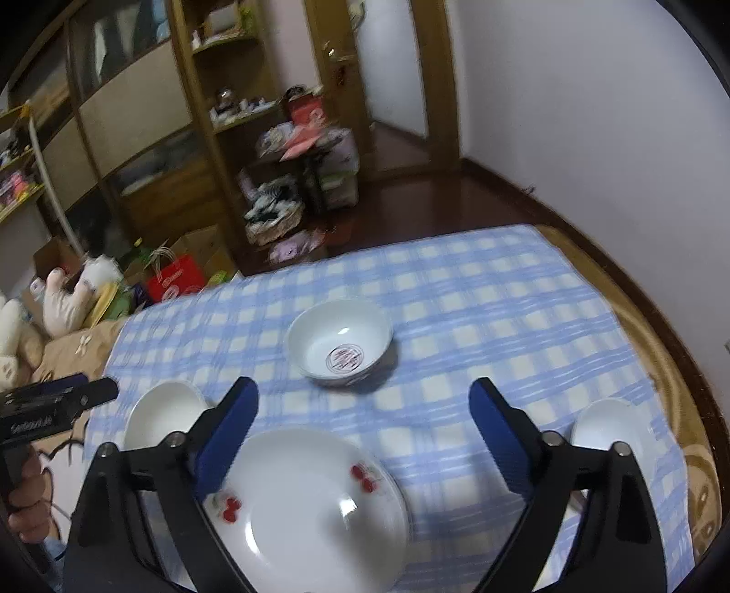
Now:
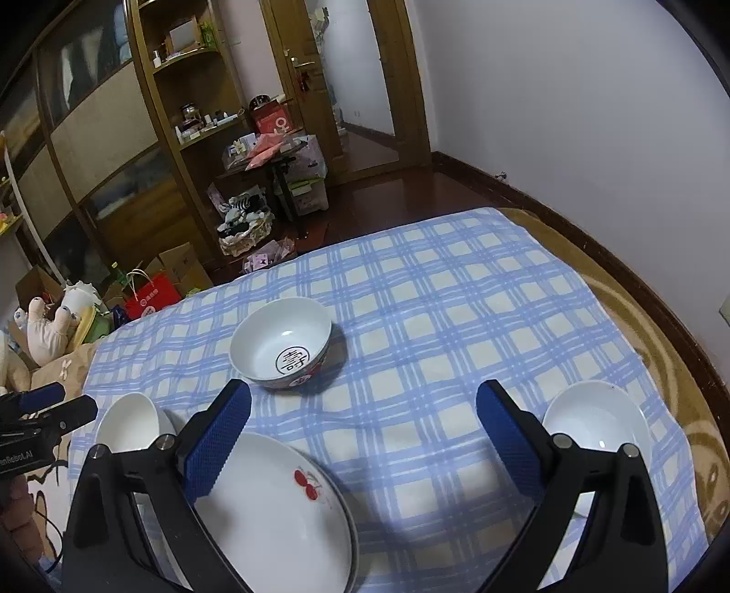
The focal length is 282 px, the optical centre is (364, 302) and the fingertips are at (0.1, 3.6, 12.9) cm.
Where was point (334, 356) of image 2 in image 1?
[386, 358]
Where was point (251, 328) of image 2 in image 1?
[306, 324]
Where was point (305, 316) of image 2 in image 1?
[362, 317]
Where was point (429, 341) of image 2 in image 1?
[474, 351]
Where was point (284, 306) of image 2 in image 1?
[341, 306]
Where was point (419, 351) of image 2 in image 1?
[466, 359]
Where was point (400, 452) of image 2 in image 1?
[450, 450]
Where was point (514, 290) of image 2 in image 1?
[548, 310]
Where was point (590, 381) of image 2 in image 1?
[609, 399]
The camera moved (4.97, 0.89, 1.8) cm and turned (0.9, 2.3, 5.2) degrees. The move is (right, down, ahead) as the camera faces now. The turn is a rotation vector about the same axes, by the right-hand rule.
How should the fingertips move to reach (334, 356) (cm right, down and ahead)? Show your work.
Match in image 1: (386, 358)
Lens distortion: small
Without the rotation = (386, 358) rotated by (-0.9, -2.3, -5.2) degrees = (380, 361)
Disparity in x = 380 - 334 = 46 px
Pixels from centre = 380 - 364 = 16 px
Depth = (focal length * move right - pixels from centre * move ahead) / disparity = (282 * 4.97 - 16 * 1.8) / 46 = (1401.54 - 28.8) / 46 = 1372.74 / 46 = 29.8 cm
Right of the camera = (x - centre x) * depth / focal length = (334 - 364) * 29.8 / 282 = -3.2 cm
Down from the camera = (y - centre y) * depth / focal length = (356 - 302) * 29.8 / 282 = 5.7 cm
From the fingertips = (right, down, depth) - fingertips = (-3.2, 5.7, 29.8) - (0.1, 3.6, 12.9) = (-3.3, 2.1, 16.9) cm
If I closed now, would that point be between the fingertips? no
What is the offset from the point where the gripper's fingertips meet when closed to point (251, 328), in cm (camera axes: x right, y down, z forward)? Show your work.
Match in image 1: (306, 324)
Lens distortion: too large to triangulate
Depth ≈ 30.3 cm
Right of the camera ≈ -12.9 cm
Down from the camera ≈ 3.0 cm
From the fingertips = (right, down, depth) - fingertips = (-12.9, 3.0, 30.3) - (0.1, 3.6, 12.9) = (-13.0, -0.6, 17.4) cm
If I closed now, would that point be between the fingertips? no
